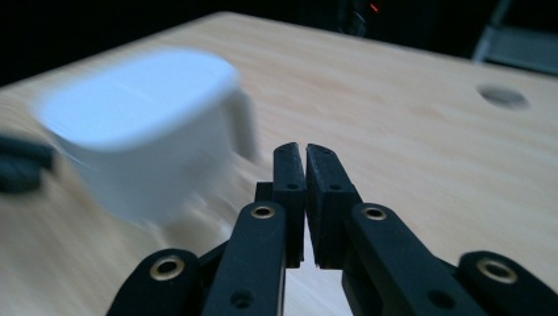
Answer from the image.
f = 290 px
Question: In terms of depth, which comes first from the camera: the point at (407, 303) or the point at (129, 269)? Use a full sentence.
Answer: Out of the point at (407, 303) and the point at (129, 269), closest to the camera is the point at (407, 303).

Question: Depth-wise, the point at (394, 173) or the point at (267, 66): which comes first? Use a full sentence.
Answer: Comparing how far the point at (394, 173) and the point at (267, 66) are from the camera, the nearer is the point at (394, 173).

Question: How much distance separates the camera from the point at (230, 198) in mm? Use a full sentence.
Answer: From the look of it, the point at (230, 198) is 238 millimeters from the camera.

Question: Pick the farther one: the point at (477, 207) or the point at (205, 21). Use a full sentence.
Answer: Depth comparison of the point at (477, 207) and the point at (205, 21): the farther is the point at (205, 21).

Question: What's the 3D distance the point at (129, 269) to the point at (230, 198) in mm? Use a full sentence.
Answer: The 3D distance between the point at (129, 269) and the point at (230, 198) comes to 87 millimeters.

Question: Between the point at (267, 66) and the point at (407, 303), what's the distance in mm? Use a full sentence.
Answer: Measured point to point, the point at (267, 66) and the point at (407, 303) are 412 millimeters apart.

